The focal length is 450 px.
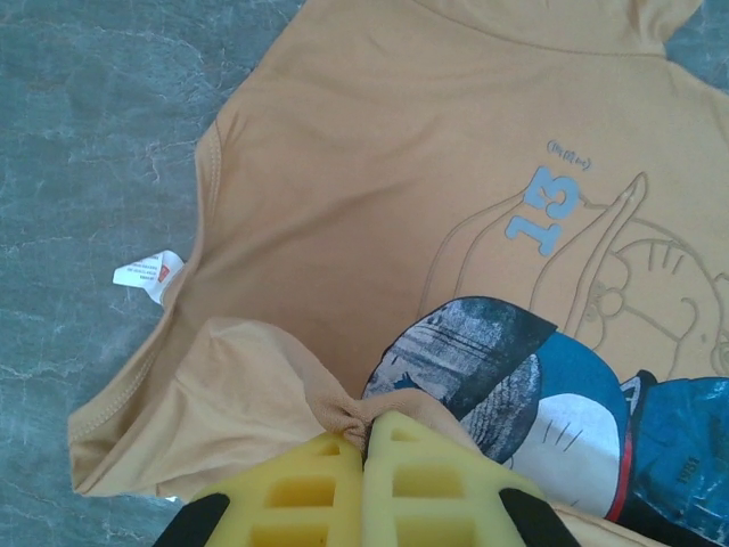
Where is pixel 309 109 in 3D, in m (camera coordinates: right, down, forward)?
(-0.027, -0.090, 0.243)

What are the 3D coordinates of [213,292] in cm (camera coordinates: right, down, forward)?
(-7.9, 1.0, 24.4)

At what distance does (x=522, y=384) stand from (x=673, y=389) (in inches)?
3.36

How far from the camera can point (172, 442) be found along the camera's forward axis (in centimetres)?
22.5

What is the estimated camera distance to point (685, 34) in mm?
246

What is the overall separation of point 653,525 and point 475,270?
6.83 inches

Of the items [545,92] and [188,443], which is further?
[545,92]

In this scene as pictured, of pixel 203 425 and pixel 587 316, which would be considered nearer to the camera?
pixel 203 425

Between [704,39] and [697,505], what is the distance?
0.847ft

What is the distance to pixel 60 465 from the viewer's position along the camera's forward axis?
244 millimetres

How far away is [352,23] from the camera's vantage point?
0.799 feet

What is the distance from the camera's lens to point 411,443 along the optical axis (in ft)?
0.242

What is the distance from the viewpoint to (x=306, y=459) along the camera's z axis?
7.3 centimetres

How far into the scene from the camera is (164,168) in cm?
24.3

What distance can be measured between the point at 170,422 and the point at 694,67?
0.339 m

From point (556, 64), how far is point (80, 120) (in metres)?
0.263

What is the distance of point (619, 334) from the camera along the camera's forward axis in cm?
24.6

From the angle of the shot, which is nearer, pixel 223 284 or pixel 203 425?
pixel 203 425

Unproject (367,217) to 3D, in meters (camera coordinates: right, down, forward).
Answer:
(0.005, -0.031, 0.244)

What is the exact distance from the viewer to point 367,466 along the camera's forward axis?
2.67 inches

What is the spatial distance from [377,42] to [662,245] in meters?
0.193
